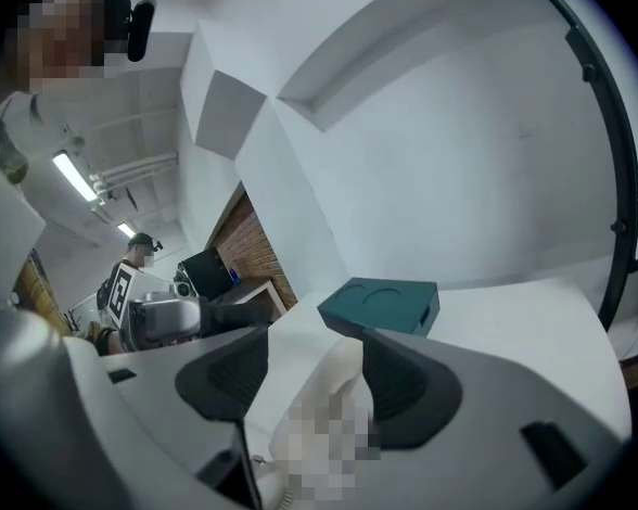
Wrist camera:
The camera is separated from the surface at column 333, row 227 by 50.1 centimetres.
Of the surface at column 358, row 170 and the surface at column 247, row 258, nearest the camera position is the surface at column 358, row 170.
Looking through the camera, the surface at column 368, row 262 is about 65.8 centimetres away.
